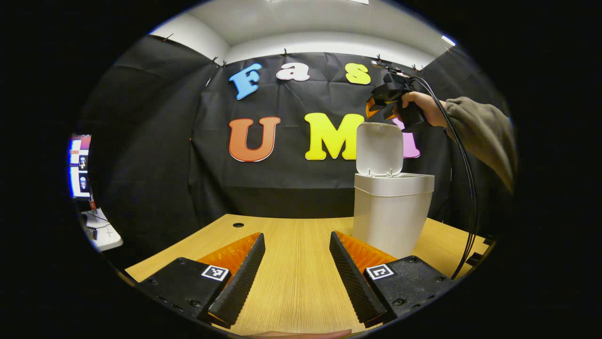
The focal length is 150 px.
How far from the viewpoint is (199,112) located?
0.642 meters

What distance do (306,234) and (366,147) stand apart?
391mm

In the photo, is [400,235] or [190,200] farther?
[190,200]

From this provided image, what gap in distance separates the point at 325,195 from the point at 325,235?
0.759 ft

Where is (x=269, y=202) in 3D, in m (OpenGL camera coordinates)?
(-0.138, -0.159, -0.686)

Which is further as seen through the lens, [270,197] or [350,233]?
[270,197]

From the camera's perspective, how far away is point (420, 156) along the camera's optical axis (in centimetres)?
69.0

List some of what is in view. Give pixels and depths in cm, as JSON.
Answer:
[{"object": "desk", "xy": [291, 268], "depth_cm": 30.0}]

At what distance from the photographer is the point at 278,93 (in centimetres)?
73.1

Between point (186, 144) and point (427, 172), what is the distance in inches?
55.71

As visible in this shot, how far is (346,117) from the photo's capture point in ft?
2.355

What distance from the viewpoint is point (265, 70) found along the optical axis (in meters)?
0.724

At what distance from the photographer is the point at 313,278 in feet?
0.847

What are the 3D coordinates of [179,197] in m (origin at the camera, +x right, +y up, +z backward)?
(-0.599, -0.144, -0.567)

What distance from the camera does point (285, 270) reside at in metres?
0.289

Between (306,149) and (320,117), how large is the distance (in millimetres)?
211

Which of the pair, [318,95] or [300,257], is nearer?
[300,257]

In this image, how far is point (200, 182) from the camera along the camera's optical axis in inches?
26.06
